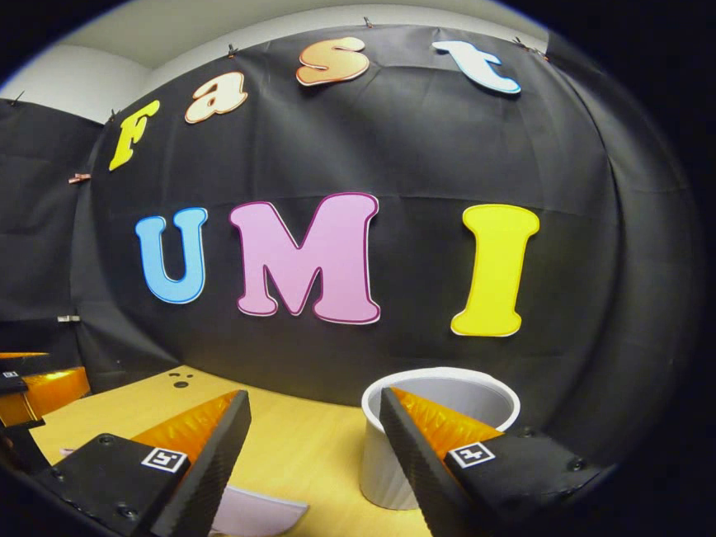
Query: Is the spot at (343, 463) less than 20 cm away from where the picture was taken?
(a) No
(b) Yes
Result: a
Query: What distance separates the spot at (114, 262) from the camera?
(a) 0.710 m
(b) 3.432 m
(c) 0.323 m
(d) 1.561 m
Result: a
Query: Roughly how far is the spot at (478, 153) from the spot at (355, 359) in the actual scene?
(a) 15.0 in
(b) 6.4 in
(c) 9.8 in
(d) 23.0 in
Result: d
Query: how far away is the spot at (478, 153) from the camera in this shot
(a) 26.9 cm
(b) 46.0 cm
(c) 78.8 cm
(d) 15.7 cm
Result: b
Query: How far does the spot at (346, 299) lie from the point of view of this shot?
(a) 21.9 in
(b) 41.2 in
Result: a
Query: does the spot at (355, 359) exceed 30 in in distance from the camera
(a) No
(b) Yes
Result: a
